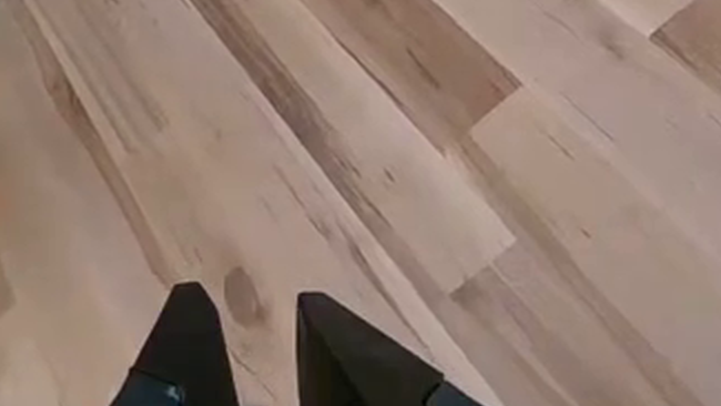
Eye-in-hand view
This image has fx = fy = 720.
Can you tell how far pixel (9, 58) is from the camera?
approximately 43.9 cm
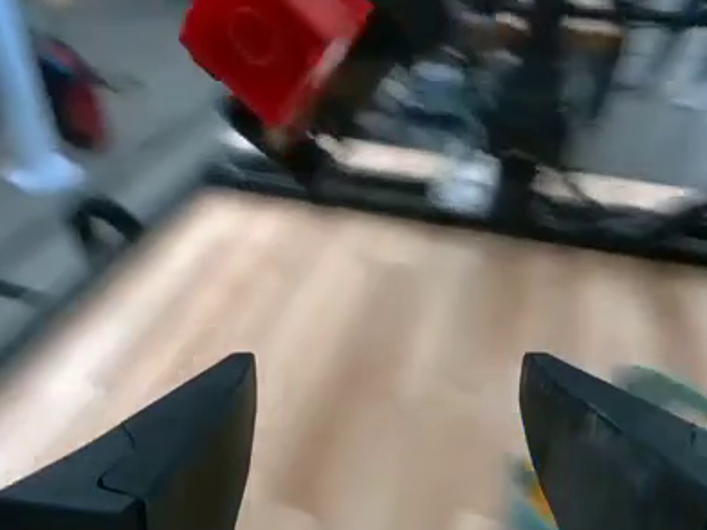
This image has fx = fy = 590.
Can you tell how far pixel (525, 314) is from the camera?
approximately 54.5 cm
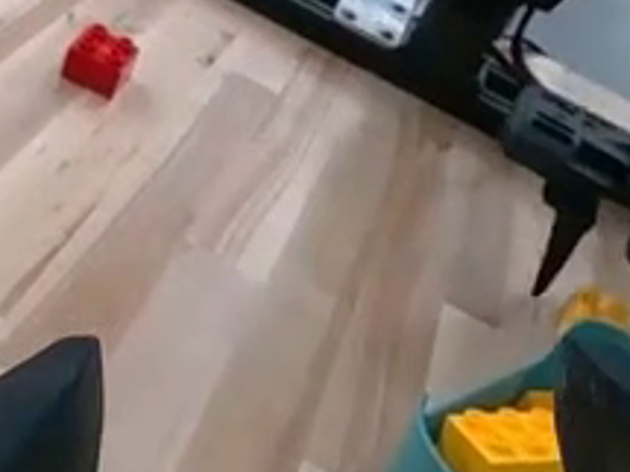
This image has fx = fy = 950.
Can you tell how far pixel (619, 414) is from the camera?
approximately 9.3 cm
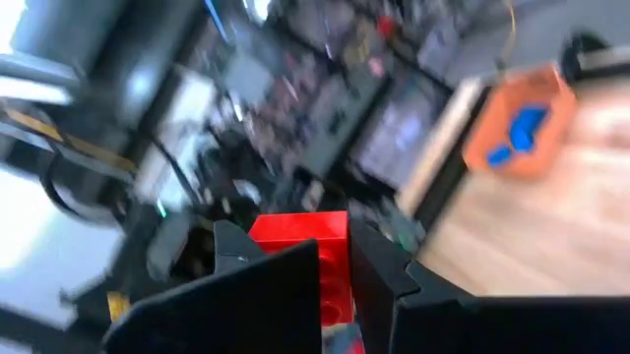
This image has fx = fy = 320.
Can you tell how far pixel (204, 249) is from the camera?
approximately 23.3 cm
